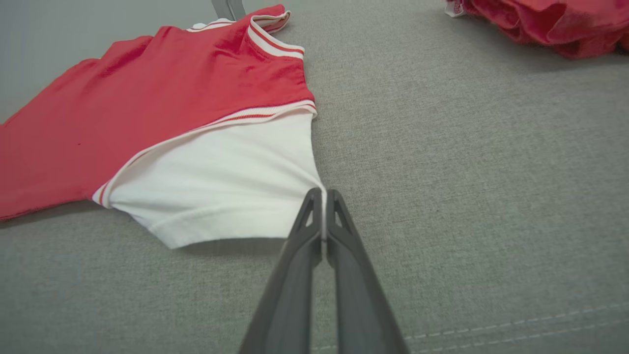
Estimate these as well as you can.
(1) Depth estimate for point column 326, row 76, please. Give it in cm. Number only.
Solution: 22
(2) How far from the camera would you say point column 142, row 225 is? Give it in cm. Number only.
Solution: 16
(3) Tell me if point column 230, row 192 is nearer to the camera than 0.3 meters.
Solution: Yes.
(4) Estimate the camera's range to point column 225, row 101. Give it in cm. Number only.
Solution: 20
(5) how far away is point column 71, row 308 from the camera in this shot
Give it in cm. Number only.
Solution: 14
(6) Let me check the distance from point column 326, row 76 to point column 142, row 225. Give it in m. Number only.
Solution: 0.19
